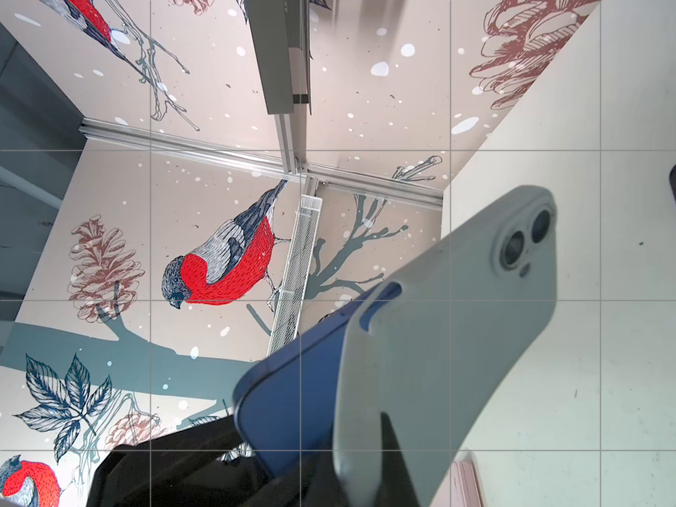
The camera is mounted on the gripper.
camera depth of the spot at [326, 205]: 896 millimeters
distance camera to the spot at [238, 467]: 155 millimeters
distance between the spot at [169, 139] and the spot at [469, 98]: 735 millimeters
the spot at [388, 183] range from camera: 889 millimeters
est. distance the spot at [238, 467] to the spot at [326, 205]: 772 millimeters
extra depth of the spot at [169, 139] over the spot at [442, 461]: 732 millimeters
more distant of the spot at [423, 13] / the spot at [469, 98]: the spot at [469, 98]
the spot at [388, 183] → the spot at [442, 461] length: 797 millimeters
